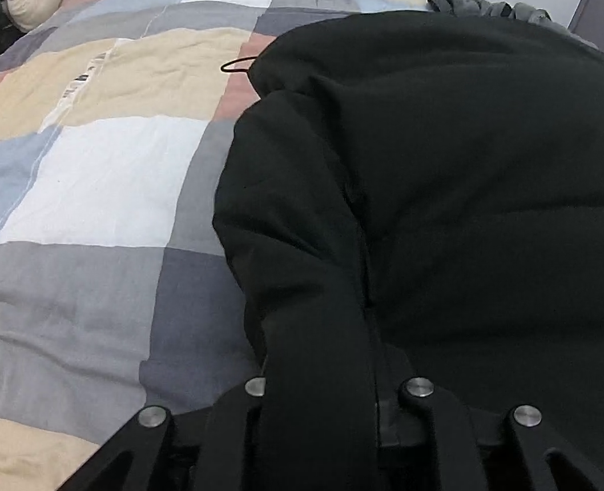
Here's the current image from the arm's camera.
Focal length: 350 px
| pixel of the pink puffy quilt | not in the image |
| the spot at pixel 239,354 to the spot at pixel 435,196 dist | 13.5cm |
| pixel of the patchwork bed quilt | 84,175 |
